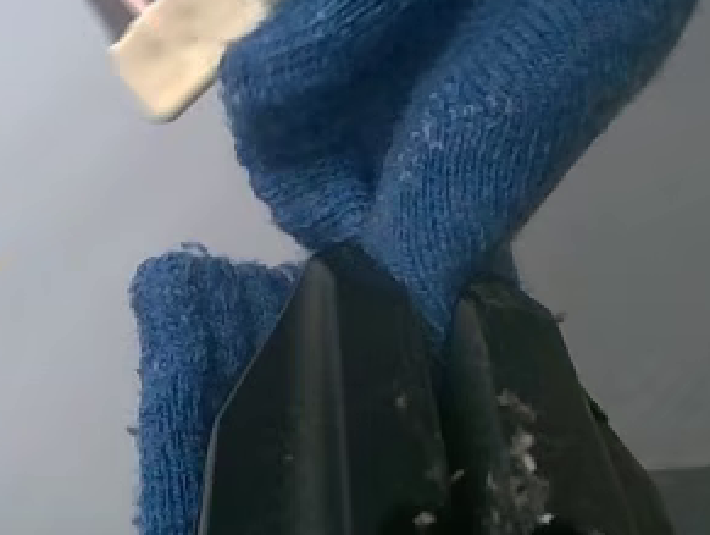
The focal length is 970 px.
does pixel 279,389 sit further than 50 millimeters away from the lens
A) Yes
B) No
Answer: A
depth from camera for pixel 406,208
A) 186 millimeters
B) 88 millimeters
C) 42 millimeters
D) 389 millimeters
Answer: B
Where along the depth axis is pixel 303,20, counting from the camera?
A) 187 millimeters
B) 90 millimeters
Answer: B
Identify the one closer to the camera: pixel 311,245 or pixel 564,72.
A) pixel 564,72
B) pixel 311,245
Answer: A
